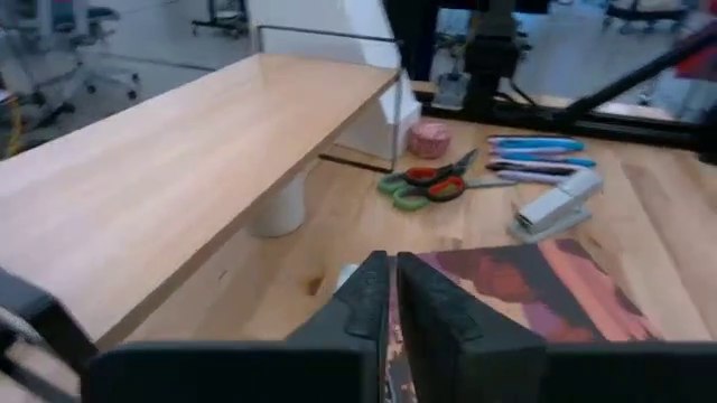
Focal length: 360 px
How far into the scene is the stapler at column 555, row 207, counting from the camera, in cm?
42.2 centimeters or so.
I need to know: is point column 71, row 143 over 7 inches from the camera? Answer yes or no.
Yes.
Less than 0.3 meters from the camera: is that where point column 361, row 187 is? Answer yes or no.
No.
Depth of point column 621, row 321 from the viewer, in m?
Somewhere near 0.295 meters.
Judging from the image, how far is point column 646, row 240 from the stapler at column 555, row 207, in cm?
approx 11.4 centimeters
